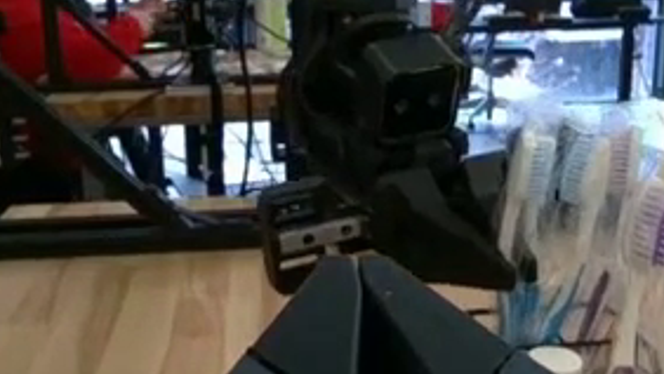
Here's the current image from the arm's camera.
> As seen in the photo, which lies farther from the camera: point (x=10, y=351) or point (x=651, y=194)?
point (x=10, y=351)
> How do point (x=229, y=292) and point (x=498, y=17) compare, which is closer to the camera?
point (x=229, y=292)
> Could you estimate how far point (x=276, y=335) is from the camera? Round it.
8 cm
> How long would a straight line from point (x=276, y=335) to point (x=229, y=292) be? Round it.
58 cm
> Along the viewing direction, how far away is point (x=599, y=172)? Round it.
32 cm
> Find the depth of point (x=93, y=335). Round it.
58 cm
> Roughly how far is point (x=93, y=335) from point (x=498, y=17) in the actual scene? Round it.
343 cm
